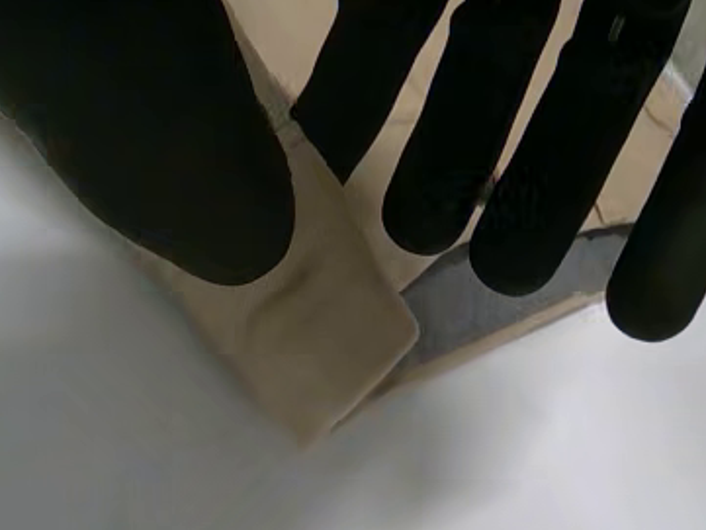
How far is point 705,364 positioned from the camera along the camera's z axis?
31.2 cm

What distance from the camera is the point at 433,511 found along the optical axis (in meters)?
0.171

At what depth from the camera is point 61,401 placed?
5.30 inches

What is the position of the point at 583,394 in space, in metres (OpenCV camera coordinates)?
(0.073, 0.041, 0.238)

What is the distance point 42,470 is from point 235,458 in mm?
36

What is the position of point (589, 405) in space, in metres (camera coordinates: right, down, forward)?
(0.075, 0.045, 0.236)

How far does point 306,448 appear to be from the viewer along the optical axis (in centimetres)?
16.0

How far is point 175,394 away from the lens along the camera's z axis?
0.149 metres

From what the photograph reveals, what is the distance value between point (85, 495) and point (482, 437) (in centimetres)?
10.4

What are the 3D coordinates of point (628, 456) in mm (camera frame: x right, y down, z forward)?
(87, 60, 233)

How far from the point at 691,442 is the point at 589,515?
8.3 centimetres

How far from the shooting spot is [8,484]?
121mm

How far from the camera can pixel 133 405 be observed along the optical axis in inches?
5.60

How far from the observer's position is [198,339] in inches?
6.27

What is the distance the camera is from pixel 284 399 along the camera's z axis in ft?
0.504
